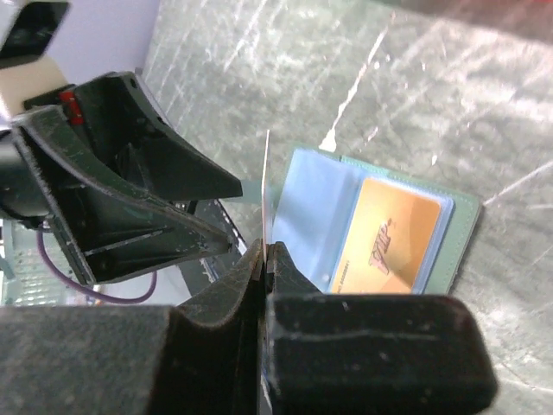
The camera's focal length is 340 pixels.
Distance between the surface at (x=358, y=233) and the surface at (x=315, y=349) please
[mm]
197 mm.
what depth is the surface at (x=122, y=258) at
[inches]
8.0 in.
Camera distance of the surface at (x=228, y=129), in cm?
37.9 cm.
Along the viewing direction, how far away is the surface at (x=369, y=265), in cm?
21.5 cm.
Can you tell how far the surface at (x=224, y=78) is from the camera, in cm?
39.4 cm.
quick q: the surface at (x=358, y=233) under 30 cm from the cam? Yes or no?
Yes.
